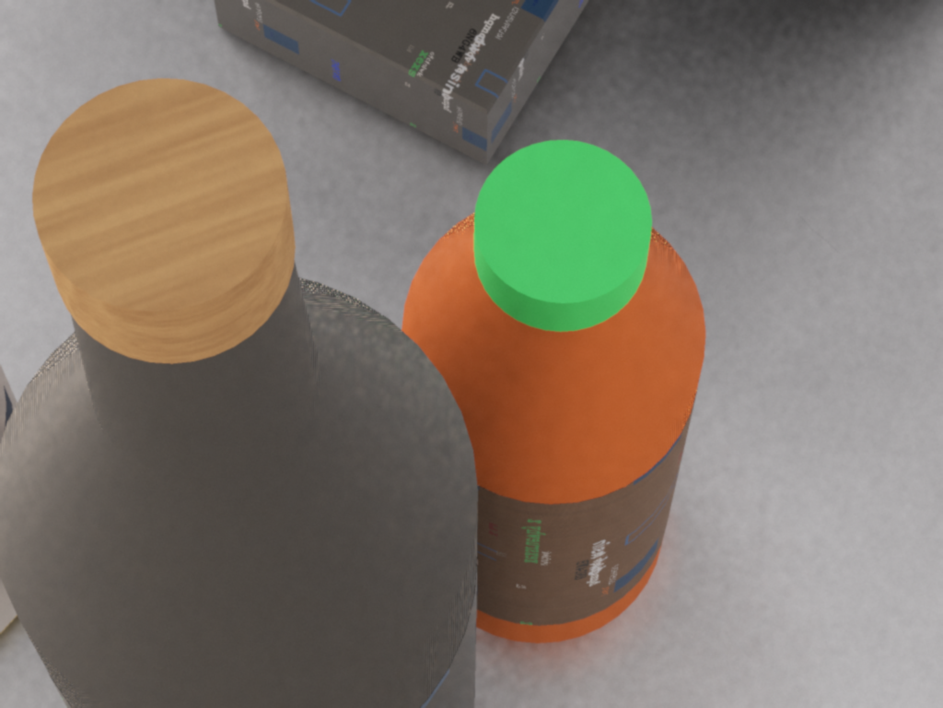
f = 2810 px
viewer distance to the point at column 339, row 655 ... 0.417m
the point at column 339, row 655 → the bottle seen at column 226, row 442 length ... 0.060m
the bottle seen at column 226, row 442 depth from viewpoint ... 0.369m
